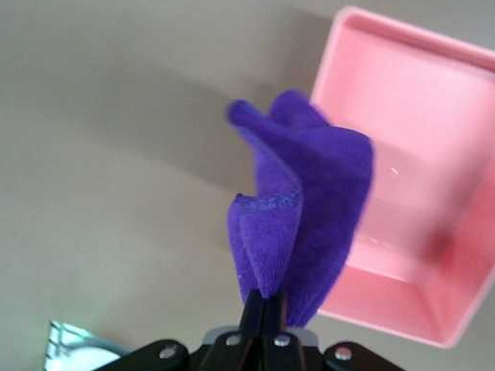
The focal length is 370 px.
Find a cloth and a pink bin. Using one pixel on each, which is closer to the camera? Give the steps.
Cloth: at (289, 230), depth ≈ 16.4 cm
Pink bin: at (475, 127), depth ≈ 44.1 cm
Depths: 16.4 < 44.1
Closer: cloth
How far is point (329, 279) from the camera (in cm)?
17.0
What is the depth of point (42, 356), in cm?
65.9
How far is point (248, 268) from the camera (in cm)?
16.5
